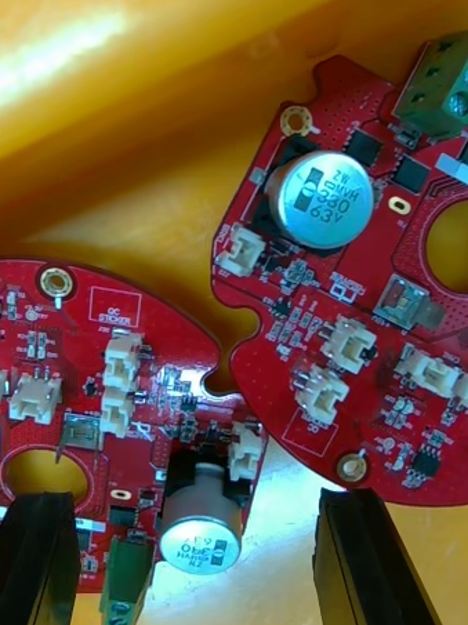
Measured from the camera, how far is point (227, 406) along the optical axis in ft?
0.38

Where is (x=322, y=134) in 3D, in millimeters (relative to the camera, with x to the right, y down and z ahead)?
(17, -33, 99)

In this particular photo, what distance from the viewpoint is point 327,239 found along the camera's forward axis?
0.291ft

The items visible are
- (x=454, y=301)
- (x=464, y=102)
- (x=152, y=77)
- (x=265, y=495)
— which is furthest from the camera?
(x=265, y=495)

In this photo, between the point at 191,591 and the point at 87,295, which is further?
the point at 191,591

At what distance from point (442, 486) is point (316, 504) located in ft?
0.10

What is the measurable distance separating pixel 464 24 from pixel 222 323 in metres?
0.07

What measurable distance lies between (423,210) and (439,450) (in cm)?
5.0

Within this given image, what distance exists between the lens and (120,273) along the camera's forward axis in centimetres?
11.2

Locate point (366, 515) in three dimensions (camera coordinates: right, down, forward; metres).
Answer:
(0.023, 0.035, 0.099)

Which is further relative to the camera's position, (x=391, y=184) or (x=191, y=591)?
(x=191, y=591)

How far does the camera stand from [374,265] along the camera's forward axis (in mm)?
106

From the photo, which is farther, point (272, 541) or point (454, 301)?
point (272, 541)

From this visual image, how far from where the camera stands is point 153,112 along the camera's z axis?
9.7 centimetres

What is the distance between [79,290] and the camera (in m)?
0.10

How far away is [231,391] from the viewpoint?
0.12m

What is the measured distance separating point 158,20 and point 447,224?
85 millimetres

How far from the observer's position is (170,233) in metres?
0.11

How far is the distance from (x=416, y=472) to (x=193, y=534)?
0.05 m

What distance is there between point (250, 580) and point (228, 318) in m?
0.07

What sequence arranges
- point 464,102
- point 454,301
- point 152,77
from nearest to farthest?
point 152,77 < point 464,102 < point 454,301

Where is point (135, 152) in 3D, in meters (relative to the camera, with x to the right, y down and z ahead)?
(-0.019, -0.032, 0.104)

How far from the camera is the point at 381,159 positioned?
0.10 m
